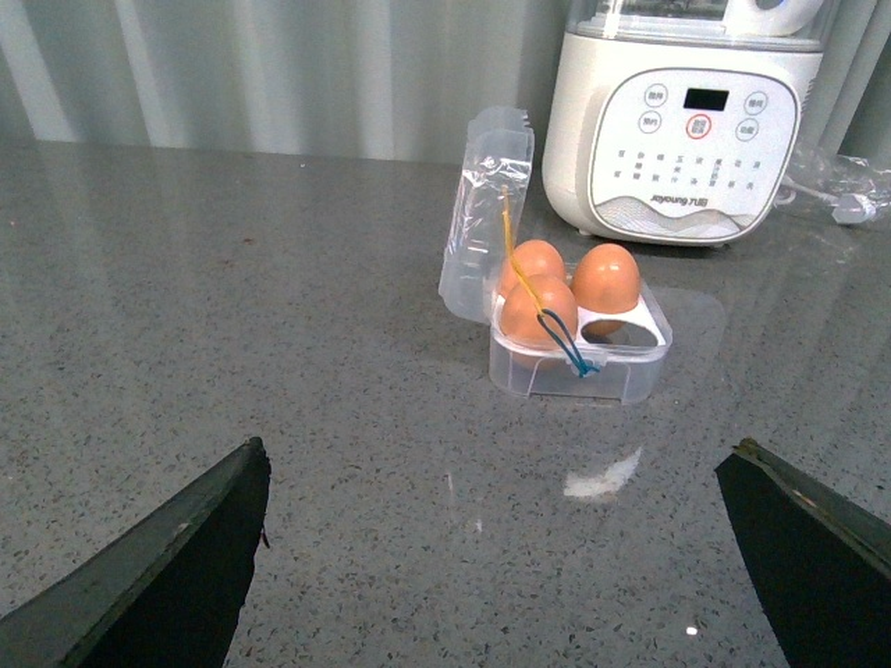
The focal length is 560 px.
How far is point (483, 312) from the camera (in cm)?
32.6
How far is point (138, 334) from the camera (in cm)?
35.4
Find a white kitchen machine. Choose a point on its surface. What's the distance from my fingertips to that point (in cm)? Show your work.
Where the fingertips would meet: pixel (493, 459), depth: about 10.2 cm
White kitchen machine: pixel (682, 96), depth: about 41.8 cm
Forward = object depth - fingertip depth = 41.8 - 10.2 = 31.6 cm
Right of the fingertips: about 17.1 cm
Down from the fingertips: about -20.8 cm
Total distance = sqrt(forward^2 + right^2 + down^2) = sqrt(31.6^2 + 17.1^2 + (-20.8)^2) = 41.5 cm
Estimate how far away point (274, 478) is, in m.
0.256
